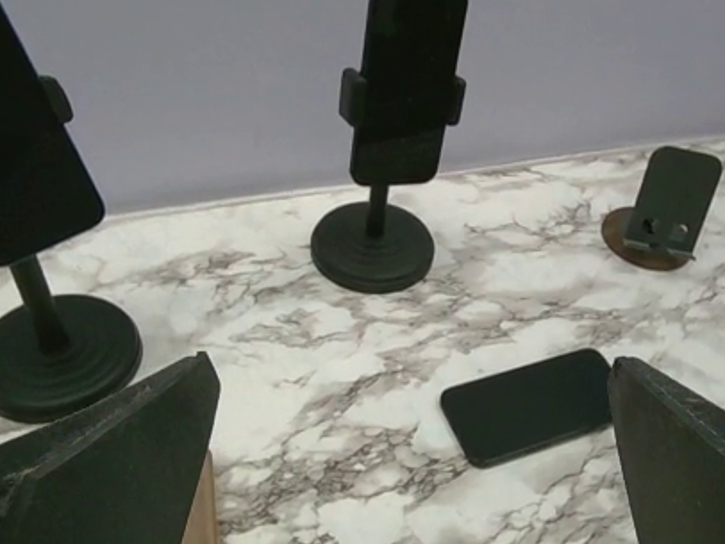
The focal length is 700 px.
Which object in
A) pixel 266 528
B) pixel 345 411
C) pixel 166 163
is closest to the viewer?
pixel 266 528

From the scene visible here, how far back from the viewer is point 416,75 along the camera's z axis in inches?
19.28

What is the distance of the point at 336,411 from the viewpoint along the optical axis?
0.523 metres

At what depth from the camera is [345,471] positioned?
0.485 m

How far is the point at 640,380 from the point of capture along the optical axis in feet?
0.406

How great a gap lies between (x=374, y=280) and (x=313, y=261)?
65 mm

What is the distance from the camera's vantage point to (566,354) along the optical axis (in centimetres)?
56.4

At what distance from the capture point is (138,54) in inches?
22.95

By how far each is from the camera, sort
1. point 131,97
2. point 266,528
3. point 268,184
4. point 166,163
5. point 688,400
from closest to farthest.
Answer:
point 688,400, point 266,528, point 131,97, point 166,163, point 268,184

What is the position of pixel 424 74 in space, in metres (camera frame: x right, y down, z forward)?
(0.044, -0.138, 0.491)

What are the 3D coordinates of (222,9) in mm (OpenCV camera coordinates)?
(-111, -210, 579)

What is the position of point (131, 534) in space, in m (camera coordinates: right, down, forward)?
(-0.036, 0.042, 0.114)

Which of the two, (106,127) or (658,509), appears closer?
(658,509)

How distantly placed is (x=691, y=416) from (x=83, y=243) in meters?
0.611

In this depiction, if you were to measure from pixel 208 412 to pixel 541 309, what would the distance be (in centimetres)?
49.7

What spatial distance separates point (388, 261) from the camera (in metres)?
0.620

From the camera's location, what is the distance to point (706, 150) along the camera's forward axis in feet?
2.712

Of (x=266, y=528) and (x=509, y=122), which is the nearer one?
(x=266, y=528)

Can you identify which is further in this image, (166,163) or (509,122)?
(509,122)

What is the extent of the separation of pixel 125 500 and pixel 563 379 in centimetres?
47.8

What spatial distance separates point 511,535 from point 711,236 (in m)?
0.425

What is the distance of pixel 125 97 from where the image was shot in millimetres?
604

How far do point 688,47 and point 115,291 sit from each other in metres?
0.646
